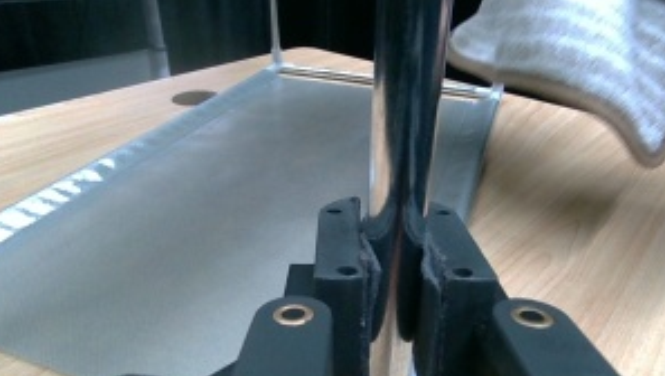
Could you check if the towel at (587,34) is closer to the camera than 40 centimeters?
yes
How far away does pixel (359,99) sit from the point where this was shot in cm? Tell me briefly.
About 52.0 centimeters from the camera.
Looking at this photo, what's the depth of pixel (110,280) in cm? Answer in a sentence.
I'd estimate 25.4 centimeters.
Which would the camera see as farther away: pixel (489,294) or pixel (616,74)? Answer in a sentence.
It's pixel (616,74).
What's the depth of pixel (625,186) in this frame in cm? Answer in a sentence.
It's roughly 35.7 centimeters from the lens.
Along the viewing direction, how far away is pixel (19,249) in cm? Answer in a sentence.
I'd say 27.5 centimeters.
